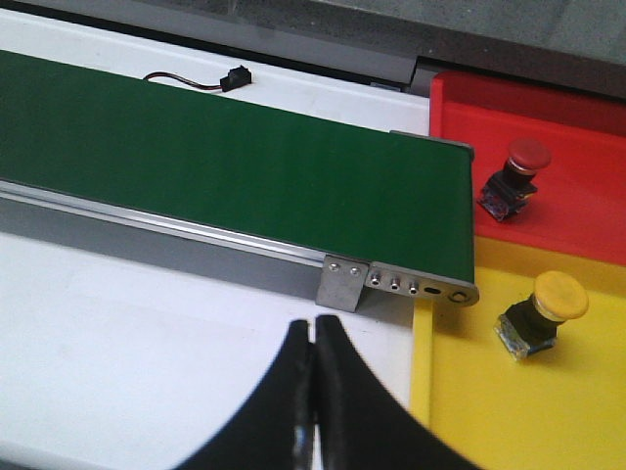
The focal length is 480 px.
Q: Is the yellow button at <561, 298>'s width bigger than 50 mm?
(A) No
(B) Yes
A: A
